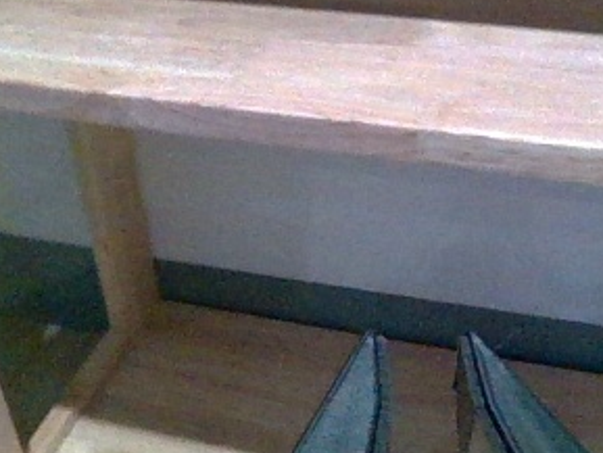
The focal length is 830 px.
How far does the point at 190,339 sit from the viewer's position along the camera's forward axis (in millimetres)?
856

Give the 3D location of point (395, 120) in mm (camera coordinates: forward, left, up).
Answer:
(335, -38, 43)

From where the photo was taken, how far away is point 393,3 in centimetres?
43.9

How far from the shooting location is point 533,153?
0.32 metres

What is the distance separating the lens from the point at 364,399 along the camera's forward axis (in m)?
0.09

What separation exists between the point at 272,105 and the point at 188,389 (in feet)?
1.66

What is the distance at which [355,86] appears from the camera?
361 mm

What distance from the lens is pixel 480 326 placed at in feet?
2.63

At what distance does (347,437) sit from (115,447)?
0.71 metres

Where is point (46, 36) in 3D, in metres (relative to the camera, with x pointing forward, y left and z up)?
(0.423, 0.129, 0.097)

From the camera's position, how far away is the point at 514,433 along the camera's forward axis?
7.9 cm

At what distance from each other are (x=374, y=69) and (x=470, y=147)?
0.07 m

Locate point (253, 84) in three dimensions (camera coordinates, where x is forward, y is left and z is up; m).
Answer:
(0.366, 0.021, 0.063)

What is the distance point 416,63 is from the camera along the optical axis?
1.236ft

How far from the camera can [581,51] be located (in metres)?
0.38
